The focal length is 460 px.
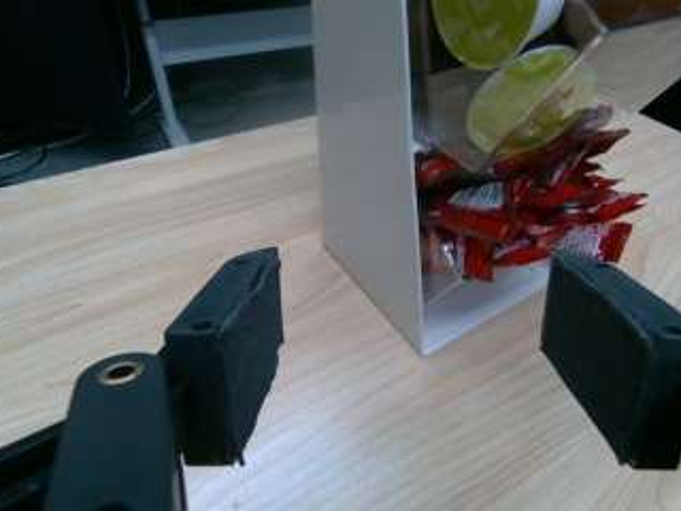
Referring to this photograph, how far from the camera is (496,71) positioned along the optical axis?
6.63 inches

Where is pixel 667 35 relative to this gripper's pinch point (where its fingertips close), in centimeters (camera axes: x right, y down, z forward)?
(9.6, -8.3, 3.8)

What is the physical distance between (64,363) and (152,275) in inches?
3.10

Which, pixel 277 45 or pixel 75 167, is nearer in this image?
pixel 75 167

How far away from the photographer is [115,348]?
291 millimetres

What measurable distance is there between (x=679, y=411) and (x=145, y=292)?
31.8 cm

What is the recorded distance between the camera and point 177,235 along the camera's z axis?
36.9 centimetres

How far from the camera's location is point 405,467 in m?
0.236

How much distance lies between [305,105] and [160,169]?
1.557 meters

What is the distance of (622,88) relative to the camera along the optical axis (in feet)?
0.624

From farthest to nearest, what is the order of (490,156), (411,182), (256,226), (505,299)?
(256,226) > (505,299) > (411,182) > (490,156)

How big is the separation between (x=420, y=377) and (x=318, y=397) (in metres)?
0.061

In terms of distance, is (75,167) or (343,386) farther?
(75,167)

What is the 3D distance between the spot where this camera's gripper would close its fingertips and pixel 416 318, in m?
0.166

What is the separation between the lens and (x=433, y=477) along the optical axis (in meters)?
0.231

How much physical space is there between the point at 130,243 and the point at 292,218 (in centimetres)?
12.5

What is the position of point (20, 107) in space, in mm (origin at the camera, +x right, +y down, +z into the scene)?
(-981, -455, 1472)

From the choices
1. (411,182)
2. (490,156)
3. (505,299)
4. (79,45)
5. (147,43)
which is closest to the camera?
(490,156)

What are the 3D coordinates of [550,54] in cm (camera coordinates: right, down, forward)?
(7.1, -6.8, 15.1)

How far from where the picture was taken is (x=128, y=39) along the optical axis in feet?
5.205

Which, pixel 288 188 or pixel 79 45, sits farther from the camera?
pixel 79 45

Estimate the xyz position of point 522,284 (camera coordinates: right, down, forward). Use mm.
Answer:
(133, 21, 328)

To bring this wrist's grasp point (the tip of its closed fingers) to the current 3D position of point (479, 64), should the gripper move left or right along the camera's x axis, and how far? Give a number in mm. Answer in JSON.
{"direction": "right", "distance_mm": 37}

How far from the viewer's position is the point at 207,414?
73 mm

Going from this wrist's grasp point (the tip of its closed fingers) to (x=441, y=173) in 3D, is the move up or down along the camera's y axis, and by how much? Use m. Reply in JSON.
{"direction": "up", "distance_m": 0.046}

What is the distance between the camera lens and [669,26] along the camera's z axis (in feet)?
0.474

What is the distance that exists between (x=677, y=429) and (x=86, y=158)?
1.774 meters
